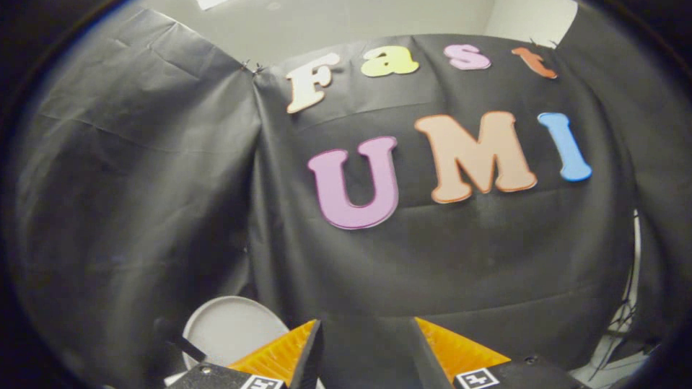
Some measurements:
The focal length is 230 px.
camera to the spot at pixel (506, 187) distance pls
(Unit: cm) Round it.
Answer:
approximately 56 cm
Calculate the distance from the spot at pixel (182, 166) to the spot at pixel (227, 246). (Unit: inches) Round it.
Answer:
approximately 14 in
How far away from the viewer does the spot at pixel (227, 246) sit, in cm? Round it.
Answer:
approximately 67 cm
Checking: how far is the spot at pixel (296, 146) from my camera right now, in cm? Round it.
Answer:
approximately 85 cm
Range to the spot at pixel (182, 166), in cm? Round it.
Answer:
approximately 63 cm
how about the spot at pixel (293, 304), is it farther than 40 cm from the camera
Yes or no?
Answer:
yes
